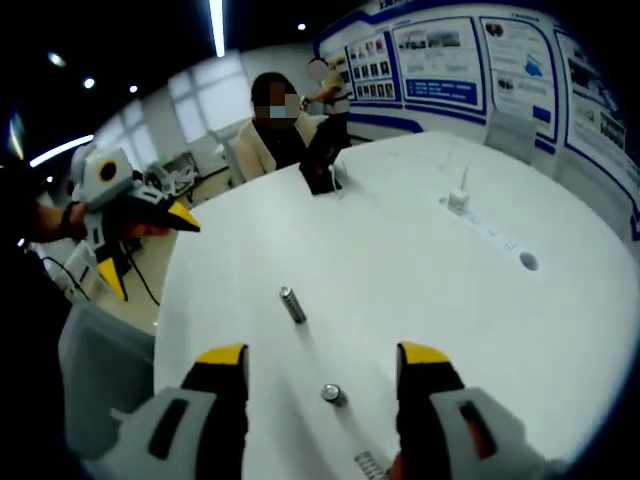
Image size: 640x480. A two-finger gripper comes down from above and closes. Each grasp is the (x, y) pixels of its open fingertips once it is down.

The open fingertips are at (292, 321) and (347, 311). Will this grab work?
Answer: No

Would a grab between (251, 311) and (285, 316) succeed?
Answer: No

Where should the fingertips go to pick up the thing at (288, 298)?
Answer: [[288, 325], [298, 290]]

